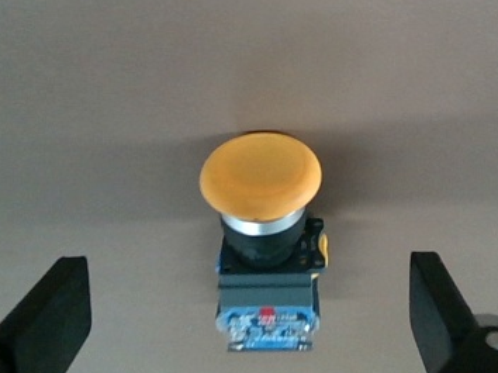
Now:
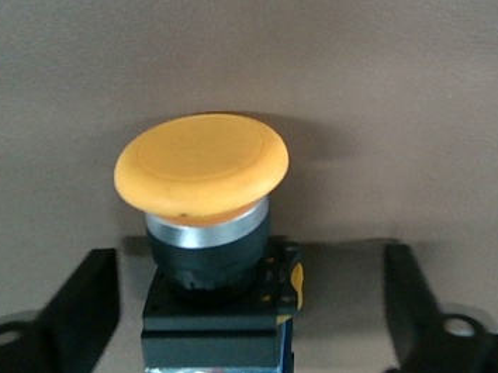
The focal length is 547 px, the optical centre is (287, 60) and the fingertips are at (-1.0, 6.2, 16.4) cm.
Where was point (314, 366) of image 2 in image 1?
[332, 297]
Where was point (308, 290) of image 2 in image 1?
[328, 248]
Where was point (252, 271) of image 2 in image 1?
[294, 246]
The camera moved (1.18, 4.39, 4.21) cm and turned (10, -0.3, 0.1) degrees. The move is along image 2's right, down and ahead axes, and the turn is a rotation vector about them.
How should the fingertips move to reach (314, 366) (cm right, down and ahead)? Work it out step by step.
Match in image 1: (332, 297)
Lens distortion: small
With the camera's turn undone = (332, 297) rotated by (-10, 0.3, -0.1) degrees = (340, 421)
Parallax in y = 421 - 366 = 55 px
Pixels from centre = 421 - 60 = 361 px
Depth = (focal length · move down - pixels from centre · move ahead) / parallax = (547 · 4.39 - 361 · 4.21) / 55 = (2401.33 - 1519.81) / 55 = 881.52 / 55 = 16.0 cm
Right of the camera = (x - centre x) · depth / focal length = (314 - 287) · 16.0 / 547 = 0.8 cm
Down from the camera = (y - centre y) · depth / focal length = (366 - 60) · 16.0 / 547 = 9.0 cm
From the fingertips = (right, down, depth) - fingertips = (0.8, 9.0, 16.0) - (-1.0, 6.2, 16.4) = (1.8, 2.8, -0.4) cm
Would the fingertips close on that exact spot? no
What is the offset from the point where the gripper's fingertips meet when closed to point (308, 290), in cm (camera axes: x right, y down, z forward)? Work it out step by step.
Match in image 1: (328, 248)
Lens distortion: small
With the camera's turn undone = (328, 248) rotated by (-10, 0.3, -0.1) degrees = (335, 363)
Parallax in y = 363 - 290 = 73 px
Pixels from centre = 363 - 60 = 303 px
Depth = (focal length · move down - pixels from centre · move ahead) / parallax = (547 · 4.39 - 303 · 4.21) / 73 = (2401.33 - 1275.63) / 73 = 1125.7 / 73 = 15.4 cm
Right of the camera = (x - centre x) · depth / focal length = (308 - 287) · 15.4 / 547 = 0.6 cm
Down from the camera = (y - centre y) · depth / focal length = (290 - 60) · 15.4 / 547 = 6.5 cm
From the fingertips = (right, down, depth) - fingertips = (0.6, 6.5, 15.4) - (-1.0, 6.2, 16.4) = (1.6, 0.3, -1.0) cm
Would the fingertips close on that exact spot? yes
